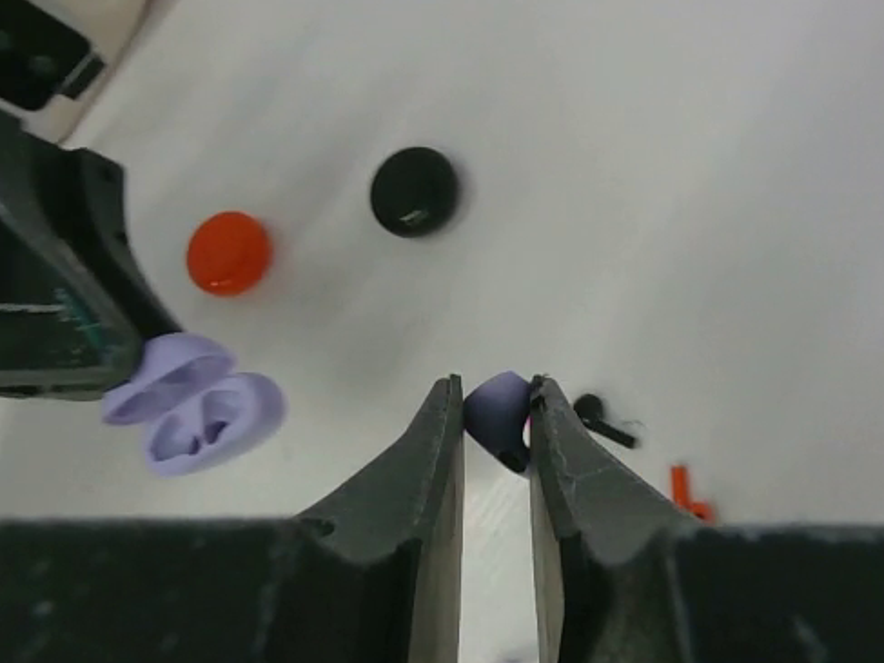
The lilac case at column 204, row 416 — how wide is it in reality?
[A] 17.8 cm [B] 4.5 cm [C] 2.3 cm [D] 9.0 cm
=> [B] 4.5 cm
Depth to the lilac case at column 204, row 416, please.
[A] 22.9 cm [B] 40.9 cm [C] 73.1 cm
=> [A] 22.9 cm
